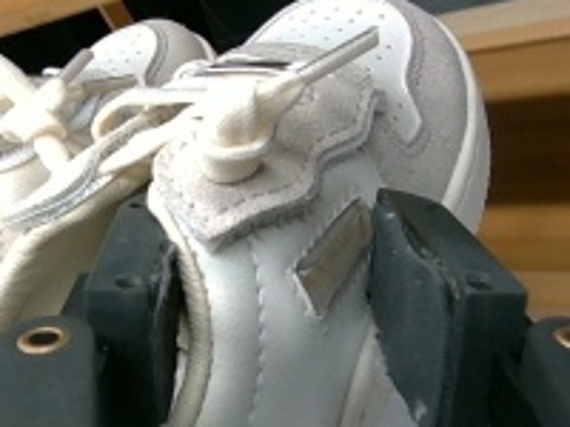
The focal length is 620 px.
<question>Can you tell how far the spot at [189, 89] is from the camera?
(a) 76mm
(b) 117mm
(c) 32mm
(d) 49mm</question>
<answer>(b)</answer>
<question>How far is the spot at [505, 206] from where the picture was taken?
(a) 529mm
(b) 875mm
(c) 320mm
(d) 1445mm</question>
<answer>(c)</answer>
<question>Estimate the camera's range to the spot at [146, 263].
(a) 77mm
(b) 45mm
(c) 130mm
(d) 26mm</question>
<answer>(a)</answer>
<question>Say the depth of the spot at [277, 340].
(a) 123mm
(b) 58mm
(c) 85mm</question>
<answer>(c)</answer>
